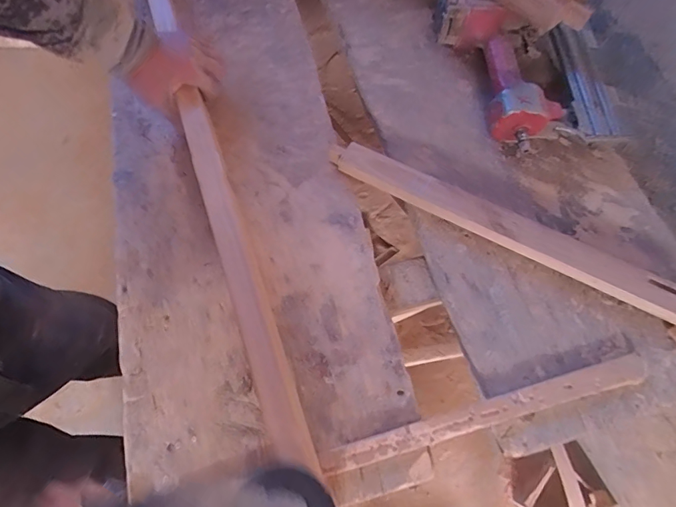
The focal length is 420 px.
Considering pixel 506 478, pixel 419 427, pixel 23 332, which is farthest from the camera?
pixel 506 478

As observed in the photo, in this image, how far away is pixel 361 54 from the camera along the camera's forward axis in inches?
26.31

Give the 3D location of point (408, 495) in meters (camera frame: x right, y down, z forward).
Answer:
(0.170, 0.585, 1.023)

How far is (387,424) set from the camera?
1.425 feet

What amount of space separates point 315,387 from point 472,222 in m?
0.27

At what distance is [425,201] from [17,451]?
27.90 inches

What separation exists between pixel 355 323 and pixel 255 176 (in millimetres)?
238

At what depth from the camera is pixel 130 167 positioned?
0.56 m

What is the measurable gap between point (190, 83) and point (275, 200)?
0.619 feet

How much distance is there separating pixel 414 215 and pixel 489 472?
83.4 cm

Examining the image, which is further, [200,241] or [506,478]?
[506,478]

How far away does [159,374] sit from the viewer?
17.98 inches

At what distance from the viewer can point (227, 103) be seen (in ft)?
2.02

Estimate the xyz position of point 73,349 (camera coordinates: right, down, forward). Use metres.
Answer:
(-0.434, 0.158, 0.692)

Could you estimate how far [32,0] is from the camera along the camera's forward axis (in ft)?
1.22

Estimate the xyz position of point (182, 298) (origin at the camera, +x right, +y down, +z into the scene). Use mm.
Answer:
(-182, 52, 488)

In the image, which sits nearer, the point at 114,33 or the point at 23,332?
the point at 114,33

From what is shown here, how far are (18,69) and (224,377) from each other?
5.792 feet

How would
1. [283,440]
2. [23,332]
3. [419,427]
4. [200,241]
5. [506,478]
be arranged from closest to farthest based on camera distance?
[283,440]
[419,427]
[200,241]
[23,332]
[506,478]

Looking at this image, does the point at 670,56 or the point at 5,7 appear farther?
the point at 670,56

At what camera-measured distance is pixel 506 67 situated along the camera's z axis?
23.95 inches

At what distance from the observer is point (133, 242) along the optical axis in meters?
0.52

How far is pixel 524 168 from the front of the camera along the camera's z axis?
0.57 m
